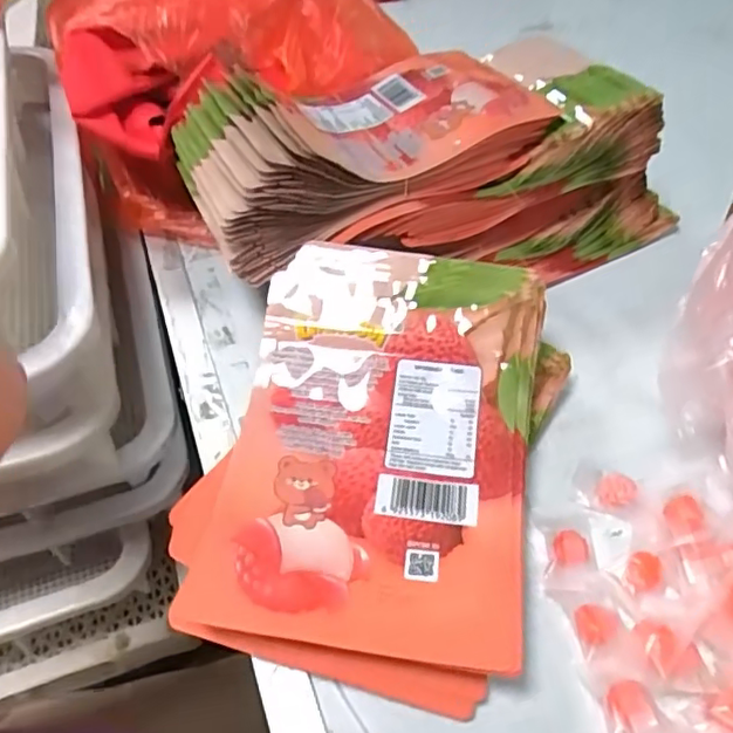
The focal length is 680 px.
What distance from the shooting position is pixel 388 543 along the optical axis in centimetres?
35.2

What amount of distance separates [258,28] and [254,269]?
0.238 metres

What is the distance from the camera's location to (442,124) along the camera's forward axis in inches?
19.69

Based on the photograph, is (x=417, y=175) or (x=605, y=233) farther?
(x=605, y=233)

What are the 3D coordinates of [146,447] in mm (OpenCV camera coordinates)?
(-159, 59, 488)

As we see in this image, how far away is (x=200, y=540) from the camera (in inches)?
13.86

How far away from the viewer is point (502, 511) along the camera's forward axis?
1.188ft

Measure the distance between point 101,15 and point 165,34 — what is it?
0.209 ft

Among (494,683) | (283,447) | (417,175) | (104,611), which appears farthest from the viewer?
(104,611)

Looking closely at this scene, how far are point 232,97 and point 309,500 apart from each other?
0.978ft

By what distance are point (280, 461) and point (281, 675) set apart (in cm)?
10.9

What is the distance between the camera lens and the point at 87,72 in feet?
1.889

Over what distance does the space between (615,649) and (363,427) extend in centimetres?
17.3

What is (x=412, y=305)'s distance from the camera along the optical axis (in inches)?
16.38

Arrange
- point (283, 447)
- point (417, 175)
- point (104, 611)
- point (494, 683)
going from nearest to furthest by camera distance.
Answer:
point (494, 683) → point (283, 447) → point (417, 175) → point (104, 611)

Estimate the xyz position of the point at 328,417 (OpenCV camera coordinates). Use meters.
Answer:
(-0.023, 0.030, 0.401)

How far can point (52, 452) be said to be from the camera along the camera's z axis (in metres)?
0.411

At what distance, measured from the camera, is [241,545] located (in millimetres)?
341

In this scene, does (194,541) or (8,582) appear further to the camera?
(8,582)

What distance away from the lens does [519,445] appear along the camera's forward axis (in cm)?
38.4

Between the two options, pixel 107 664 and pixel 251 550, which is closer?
pixel 251 550

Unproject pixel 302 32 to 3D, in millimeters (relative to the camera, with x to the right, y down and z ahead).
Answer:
(-58, -306, 619)

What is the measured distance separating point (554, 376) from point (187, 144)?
321 mm
